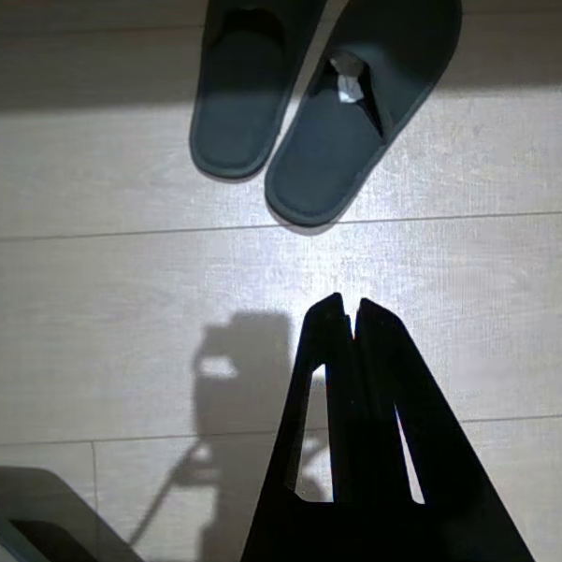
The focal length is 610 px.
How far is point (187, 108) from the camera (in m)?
0.58
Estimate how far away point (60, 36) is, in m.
0.57
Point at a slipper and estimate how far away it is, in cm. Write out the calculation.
Pixel: (396, 36)
Edge pixels: (312, 80), (404, 126)
Size in the image = sqrt((404 - 312)^2 + (126 - 80)^2) = 103 px
Actual size: about 9.7 cm
Distance from the camera = focal length * actual size / size in the image = 610 * 9.7 / 103 = 57.4 cm
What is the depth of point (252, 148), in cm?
56.6
